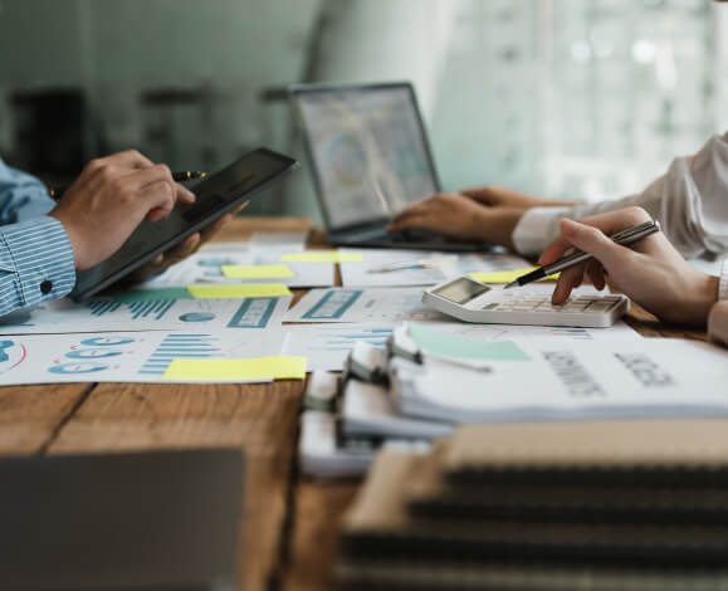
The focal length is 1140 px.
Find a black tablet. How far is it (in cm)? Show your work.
Location: (186, 216)
Endpoints: (71, 294), (287, 156)
Span in pixels = √((287 − 71)² + (294 − 156)²) = 256 px
Physical span ≈ 23.8 cm
Depth = focal length × physical span ÷ span in pixels = 1140 × 23.8 ÷ 256 = 106.0 cm
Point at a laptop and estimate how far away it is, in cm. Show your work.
Location: (367, 160)
Endpoints: (332, 84), (410, 248)
Span in pixels = √((410 − 332)² + (248 − 84)²) = 182 px
Physical span ≈ 22.9 cm
Depth = focal length × physical span ÷ span in pixels = 1140 × 22.9 ÷ 182 = 143.4 cm
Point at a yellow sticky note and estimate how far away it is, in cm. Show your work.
Location: (238, 369)
Endpoints: (165, 371), (304, 367)
Span in pixels = √((304 − 165)² + (371 − 367)²) = 139 px
Physical span ≈ 10.0 cm
Depth = focal length × physical span ÷ span in pixels = 1140 × 10.0 ÷ 139 = 82.0 cm
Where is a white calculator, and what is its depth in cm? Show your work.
Location: (521, 306)
Endpoints: (423, 298), (621, 313)
Span in pixels = √((621 − 423)² + (313 − 298)²) = 199 px
Physical span ≈ 16.2 cm
Depth = focal length × physical span ÷ span in pixels = 1140 × 16.2 ÷ 199 = 92.8 cm
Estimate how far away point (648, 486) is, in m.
0.60
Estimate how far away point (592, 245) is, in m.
0.92
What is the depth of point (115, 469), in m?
0.67
